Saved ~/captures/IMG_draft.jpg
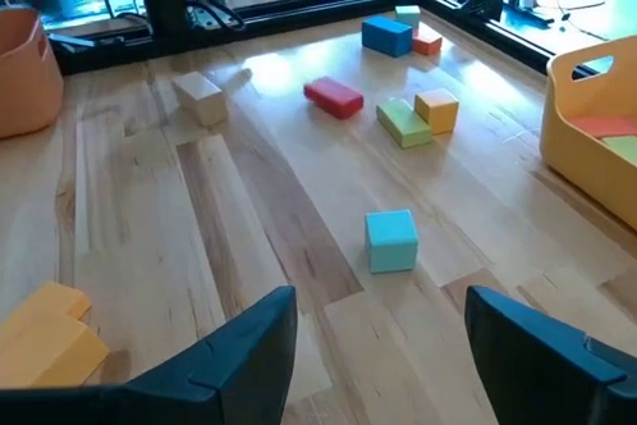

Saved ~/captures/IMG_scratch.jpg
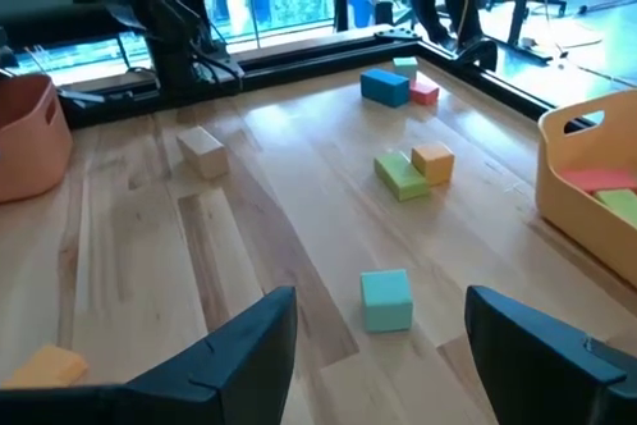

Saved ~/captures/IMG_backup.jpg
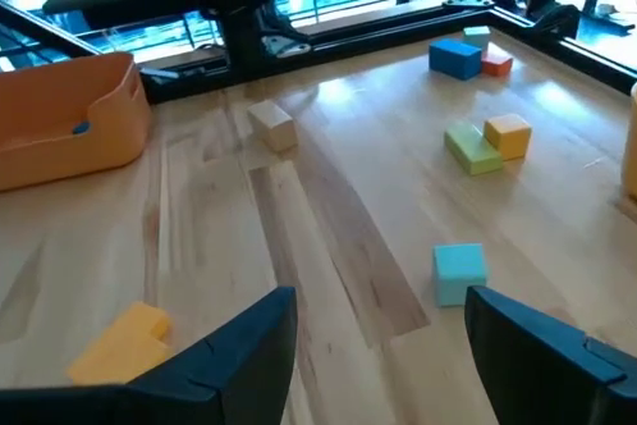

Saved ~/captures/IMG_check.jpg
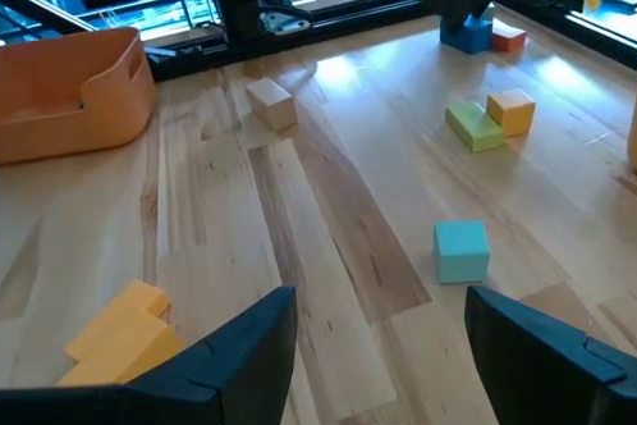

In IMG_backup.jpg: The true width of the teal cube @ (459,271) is 32 millimetres.
